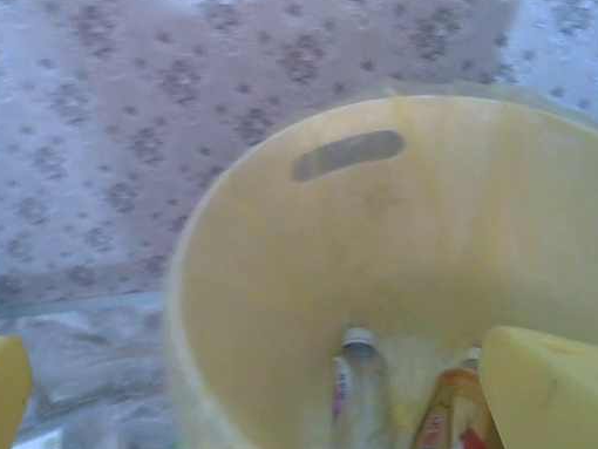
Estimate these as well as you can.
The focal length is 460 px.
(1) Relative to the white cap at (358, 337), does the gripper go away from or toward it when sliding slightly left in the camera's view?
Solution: Away from
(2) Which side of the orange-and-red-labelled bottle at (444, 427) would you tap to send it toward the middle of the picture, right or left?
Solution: Right
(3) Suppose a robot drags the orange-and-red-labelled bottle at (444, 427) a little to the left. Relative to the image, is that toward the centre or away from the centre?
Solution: Toward the centre
